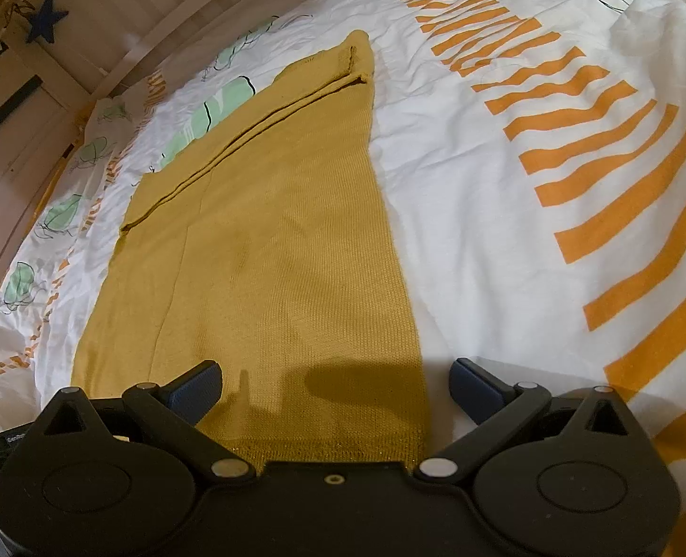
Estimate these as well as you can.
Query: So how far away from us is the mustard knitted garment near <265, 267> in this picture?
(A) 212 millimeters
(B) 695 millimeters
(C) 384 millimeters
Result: (A) 212 millimeters
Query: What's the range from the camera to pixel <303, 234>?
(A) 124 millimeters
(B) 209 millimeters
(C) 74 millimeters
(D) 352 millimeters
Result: (B) 209 millimeters
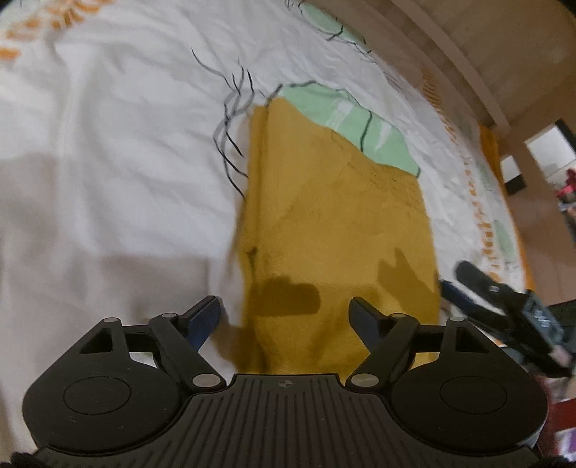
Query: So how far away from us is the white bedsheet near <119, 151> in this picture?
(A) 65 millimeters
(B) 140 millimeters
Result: (B) 140 millimeters
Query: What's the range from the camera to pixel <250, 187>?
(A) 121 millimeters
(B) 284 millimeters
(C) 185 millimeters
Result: (C) 185 millimeters
